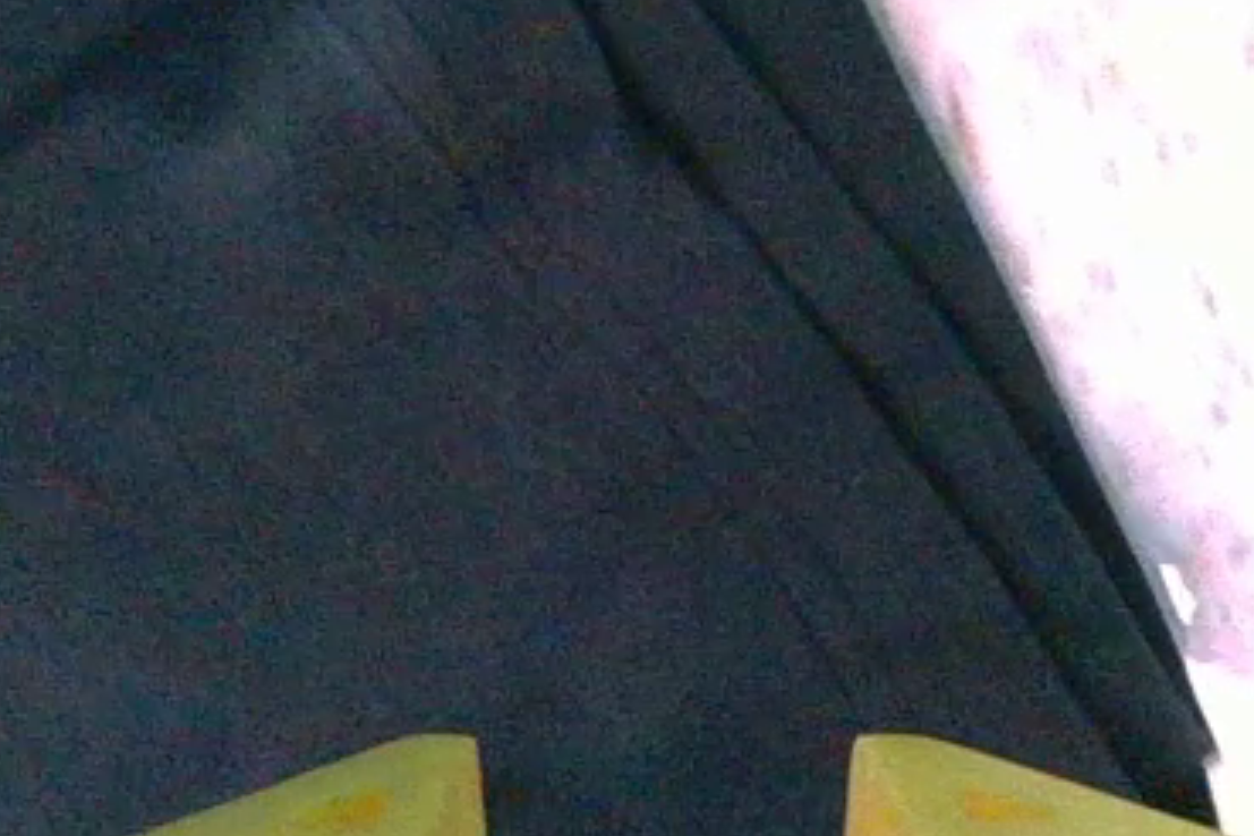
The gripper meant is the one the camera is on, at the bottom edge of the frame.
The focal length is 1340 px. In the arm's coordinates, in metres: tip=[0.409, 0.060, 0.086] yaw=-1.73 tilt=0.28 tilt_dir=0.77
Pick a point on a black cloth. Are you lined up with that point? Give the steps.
Black cloth: pixel (266, 239)
Spot straight below the gripper: (795, 424)
Offset right in the image ≈ -0.066 m
Offset up in the image ≈ 0.020 m
Image right, in the arm's axes = (cos(yaw), sin(yaw)) = (cos(-1.73), sin(-1.73)) = (-0.159, -0.987)
Image up, in the arm's axes = (-sin(yaw), cos(yaw)) = (0.987, -0.159)
Move = offset right * image right + offset up * image up = -0.066 * (-0.159, -0.987) + 0.020 * (0.987, -0.159) = (0.030, 0.062) m
Goal = tip + move = (0.409, 0.060) + (0.030, 0.062) = (0.439, 0.122) m
Length of the move = sqrt(0.030^2 + 0.062^2) = 0.069 m
Lined up (within 0.02 m)? 0.069 >= 0.02, so no
